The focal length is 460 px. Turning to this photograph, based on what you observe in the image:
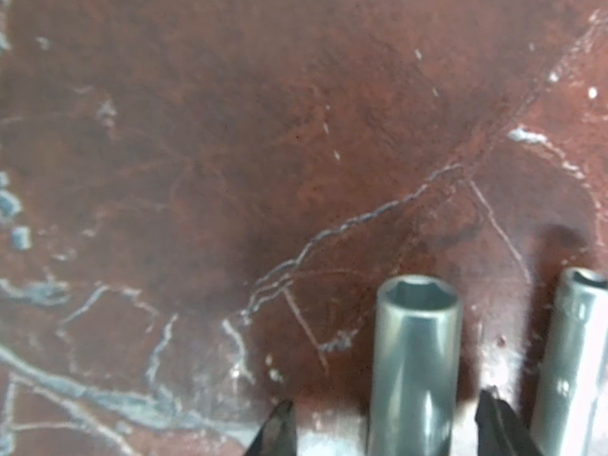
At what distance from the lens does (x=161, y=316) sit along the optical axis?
4.19 inches

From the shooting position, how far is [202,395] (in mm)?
111

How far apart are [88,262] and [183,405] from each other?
3.5 centimetres

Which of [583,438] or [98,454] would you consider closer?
[583,438]

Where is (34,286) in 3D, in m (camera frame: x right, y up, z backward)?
(-0.053, -0.010, -0.107)

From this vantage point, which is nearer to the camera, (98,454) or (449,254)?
(449,254)

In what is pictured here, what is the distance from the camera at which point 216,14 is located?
87 mm

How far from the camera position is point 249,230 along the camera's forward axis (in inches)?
3.89

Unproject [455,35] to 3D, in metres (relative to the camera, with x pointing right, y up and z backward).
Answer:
(0.029, 0.035, -0.083)

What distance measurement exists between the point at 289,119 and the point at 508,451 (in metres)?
0.068

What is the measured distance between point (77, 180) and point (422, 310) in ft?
0.232

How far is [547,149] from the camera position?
8.7 cm

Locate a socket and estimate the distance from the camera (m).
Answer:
(413, 434), 0.090 m

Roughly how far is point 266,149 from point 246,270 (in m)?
0.024

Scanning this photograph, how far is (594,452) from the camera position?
106mm

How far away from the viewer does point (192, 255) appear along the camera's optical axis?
0.102 metres

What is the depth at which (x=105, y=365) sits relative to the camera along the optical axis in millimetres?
111
